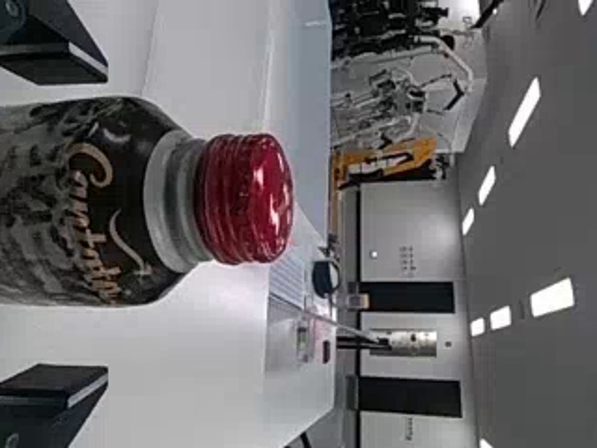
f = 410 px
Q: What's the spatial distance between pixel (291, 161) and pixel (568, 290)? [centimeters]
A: It's about 441.4cm.
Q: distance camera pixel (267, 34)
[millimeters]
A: I'd say 260mm.
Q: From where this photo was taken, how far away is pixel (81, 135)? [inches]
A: Around 4.0in.
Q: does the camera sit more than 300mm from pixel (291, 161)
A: yes
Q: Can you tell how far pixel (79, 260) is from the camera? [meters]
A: Close to 0.102m.
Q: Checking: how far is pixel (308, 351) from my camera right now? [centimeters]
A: Depth: 122.2cm.
